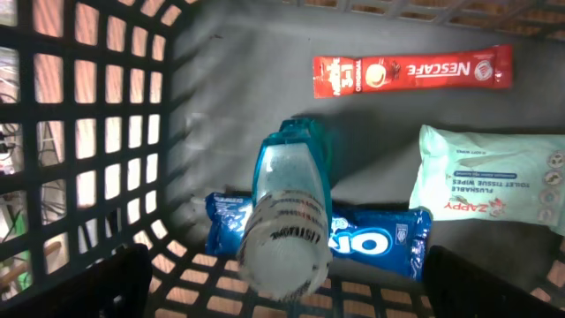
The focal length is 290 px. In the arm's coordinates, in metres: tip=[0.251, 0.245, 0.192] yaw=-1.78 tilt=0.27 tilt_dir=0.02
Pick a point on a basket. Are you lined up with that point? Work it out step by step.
Basket: pixel (150, 89)
Where the gripper would land: (281, 260)
Error right in the image ≈ -0.120 m
Error up in the image ≈ 0.063 m
Image right, in the arm's axes = (cos(yaw), sin(yaw)) = (cos(-1.78), sin(-1.78)) = (-0.208, -0.978)
Image up, in the arm's axes = (-sin(yaw), cos(yaw)) = (0.978, -0.208)
Move = error right × image right + error up × image up = -0.120 × (-0.208, -0.978) + 0.063 × (0.978, -0.208) = (0.087, 0.104) m
New position = tip + move = (0.251, 0.245) + (0.087, 0.104) = (0.338, 0.349) m
Distance to move = √(0.087² + 0.104²) = 0.136 m
Lined up (within 0.02 m)? 0.136 ≥ 0.02, so no
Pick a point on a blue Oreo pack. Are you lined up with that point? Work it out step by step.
Blue Oreo pack: pixel (377, 238)
Where the gripper would land: (281, 260)
Error right in the image ≈ 0.073 m
Error up in the image ≈ -0.059 m (as if seen from straight overhead; perspective puts the point's pixel above the landing spot)
Image right, in the arm's axes = (cos(yaw), sin(yaw)) = (cos(-1.78), sin(-1.78)) = (-0.208, -0.978)
Image up, in the arm's axes = (-sin(yaw), cos(yaw)) = (0.978, -0.208)
Move = error right × image right + error up × image up = 0.073 × (-0.208, -0.978) + (-0.059) × (0.978, -0.208) = (-0.073, -0.059) m
New position = tip + move = (0.251, 0.245) + (-0.073, -0.059) = (0.178, 0.186) m
Distance to move = √((-0.073)² + (-0.059)²) = 0.094 m
Lined up (within 0.02 m)? 0.094 ≥ 0.02, so no
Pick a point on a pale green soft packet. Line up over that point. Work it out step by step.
Pale green soft packet: pixel (491, 175)
Where the gripper would land: (281, 260)
Error right in the image ≈ 0.162 m
Error up in the image ≈ -0.002 m
Image right, in the arm's axes = (cos(yaw), sin(yaw)) = (cos(-1.78), sin(-1.78)) = (-0.208, -0.978)
Image up, in the arm's axes = (-sin(yaw), cos(yaw)) = (0.978, -0.208)
Move = error right × image right + error up × image up = 0.162 × (-0.208, -0.978) + (-0.002) × (0.978, -0.208) = (-0.036, -0.158) m
New position = tip + move = (0.251, 0.245) + (-0.036, -0.158) = (0.215, 0.087) m
Distance to move = √((-0.036)² + (-0.158)²) = 0.162 m
Lined up to begin with (within 0.02 m)? 0.162 ≥ 0.02, so no
